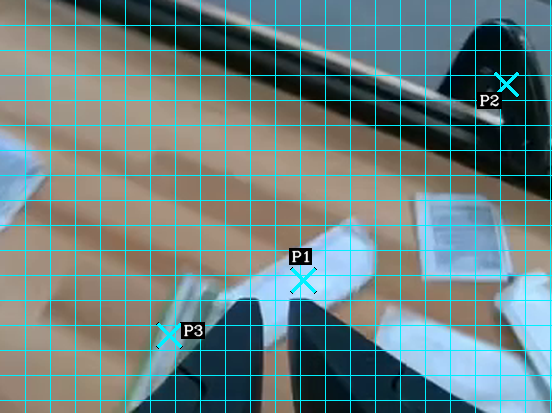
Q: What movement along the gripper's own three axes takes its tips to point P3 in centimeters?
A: Left 4.1 cm / down 9.0 cm / forward 14.0 cm
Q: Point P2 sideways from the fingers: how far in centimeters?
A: Right 14.4 cm
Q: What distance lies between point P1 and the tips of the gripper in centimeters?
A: 17.9 cm
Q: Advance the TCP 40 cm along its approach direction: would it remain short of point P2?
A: No
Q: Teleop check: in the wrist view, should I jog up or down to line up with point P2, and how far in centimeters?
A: Up 2.5 cm
